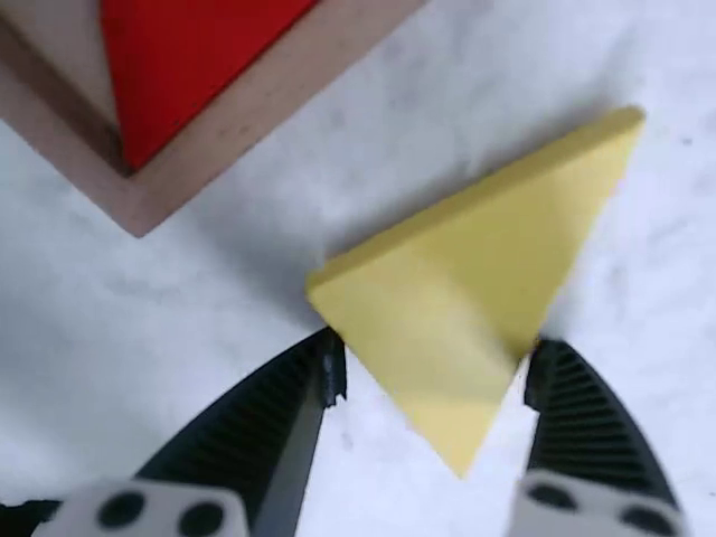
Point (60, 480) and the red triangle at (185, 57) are 16.6 cm apart.
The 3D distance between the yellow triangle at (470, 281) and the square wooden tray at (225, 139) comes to 5.6 cm.
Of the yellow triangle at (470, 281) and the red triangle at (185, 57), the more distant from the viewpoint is the yellow triangle.
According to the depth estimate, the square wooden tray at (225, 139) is 8.9 cm from the camera.
